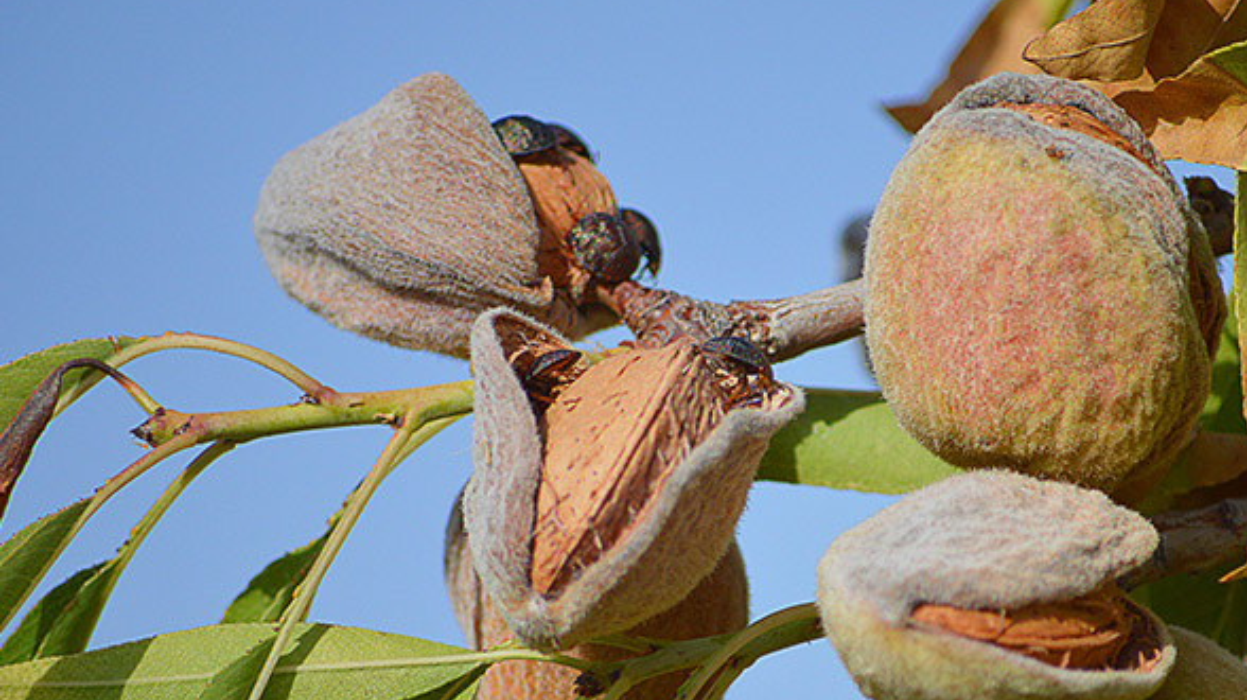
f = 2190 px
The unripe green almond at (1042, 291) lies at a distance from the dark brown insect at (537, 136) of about 3.1 in.
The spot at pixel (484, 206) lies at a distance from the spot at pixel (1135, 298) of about 3.1 in.
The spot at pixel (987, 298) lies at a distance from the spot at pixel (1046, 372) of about 0.3 in.
